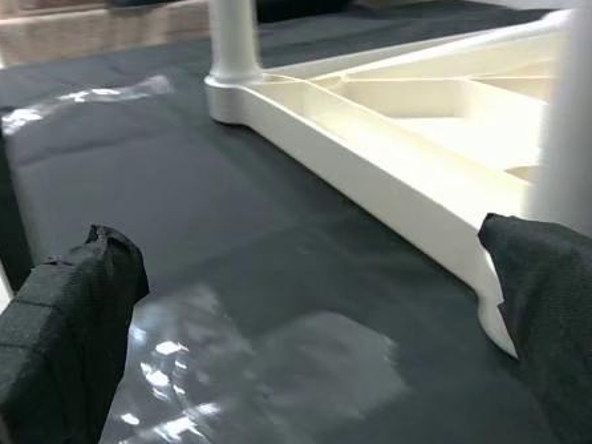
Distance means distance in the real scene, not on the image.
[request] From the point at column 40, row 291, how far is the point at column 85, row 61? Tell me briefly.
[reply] Roughly 70.8cm.
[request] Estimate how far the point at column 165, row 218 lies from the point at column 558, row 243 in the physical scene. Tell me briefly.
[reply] The distance is about 28.2cm.
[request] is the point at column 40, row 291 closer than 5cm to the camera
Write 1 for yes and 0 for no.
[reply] 0
